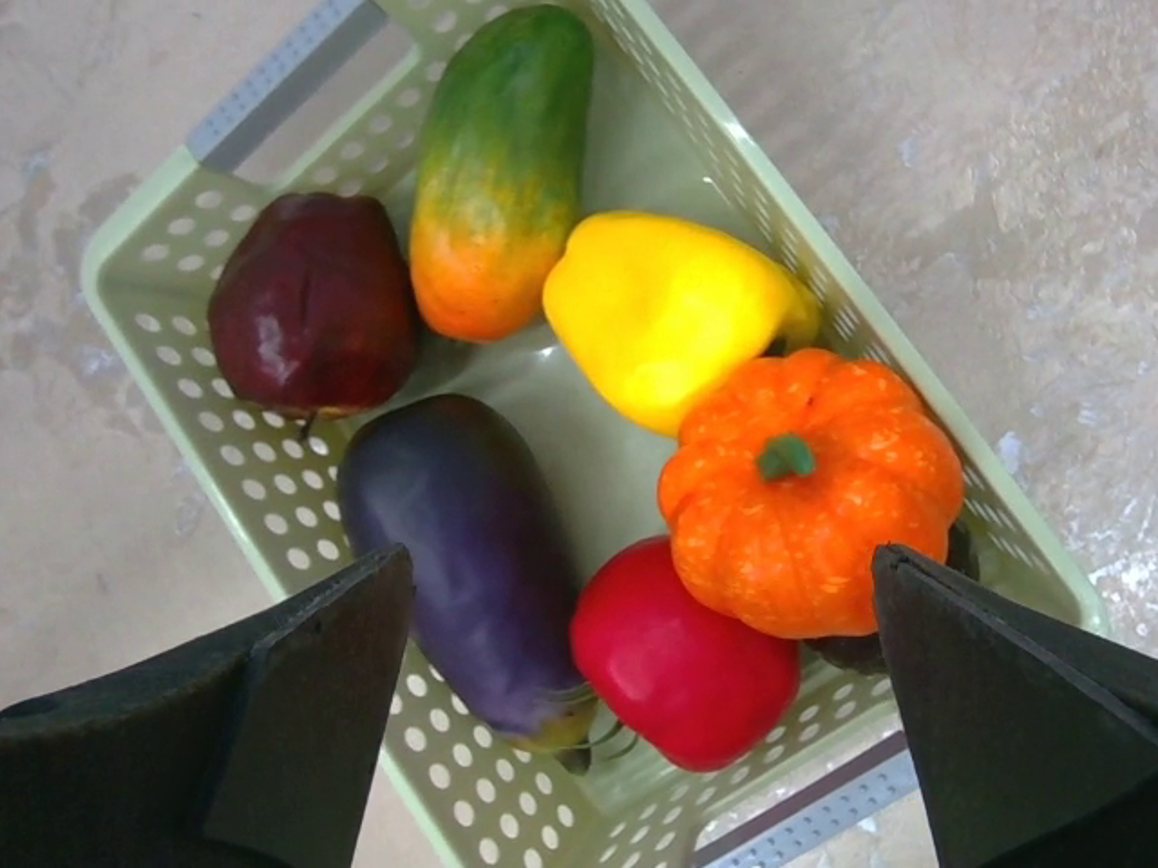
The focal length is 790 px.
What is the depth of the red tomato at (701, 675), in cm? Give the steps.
Real span ~ 7.3 cm
Edge pixels: (590, 583), (768, 731)
Span in pixels = sqrt((768 - 590)**2 + (731 - 583)**2) = 231 px
Depth = focal length * real span / span in pixels = 790 * 7.3 / 231 = 25.0 cm
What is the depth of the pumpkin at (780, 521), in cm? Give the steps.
Real span ~ 8.1 cm
Edge pixels: (703, 602), (911, 388)
Span in pixels = sqrt((911 - 703)**2 + (602 - 388)**2) = 298 px
Depth = focal length * real span / span in pixels = 790 * 8.1 / 298 = 21.5 cm
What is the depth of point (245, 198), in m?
0.285
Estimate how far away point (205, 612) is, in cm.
36.6
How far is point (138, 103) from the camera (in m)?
0.364
